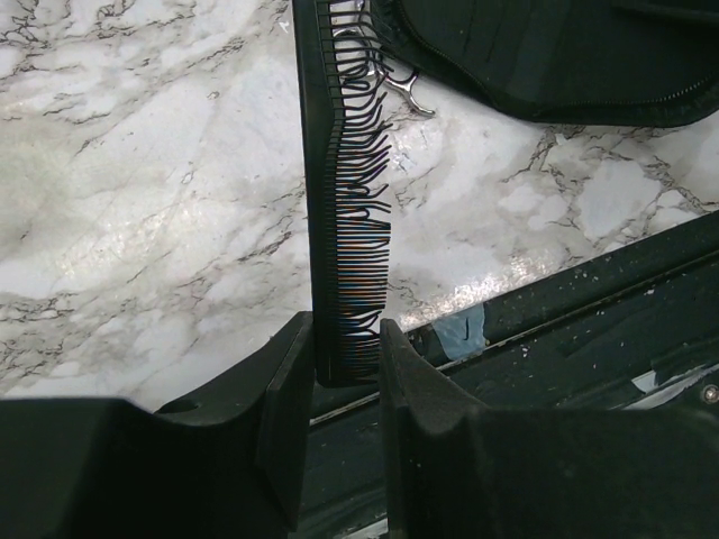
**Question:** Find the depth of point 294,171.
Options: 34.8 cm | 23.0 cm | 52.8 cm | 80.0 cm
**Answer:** 23.0 cm

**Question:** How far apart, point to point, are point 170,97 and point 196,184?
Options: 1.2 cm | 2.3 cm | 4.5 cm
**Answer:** 4.5 cm

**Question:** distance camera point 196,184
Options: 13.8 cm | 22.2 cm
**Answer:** 22.2 cm

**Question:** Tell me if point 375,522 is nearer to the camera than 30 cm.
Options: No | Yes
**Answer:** Yes

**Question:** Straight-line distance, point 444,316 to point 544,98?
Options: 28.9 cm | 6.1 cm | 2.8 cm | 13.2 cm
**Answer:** 13.2 cm

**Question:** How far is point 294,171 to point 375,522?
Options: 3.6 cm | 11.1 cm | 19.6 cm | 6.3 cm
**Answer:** 19.6 cm

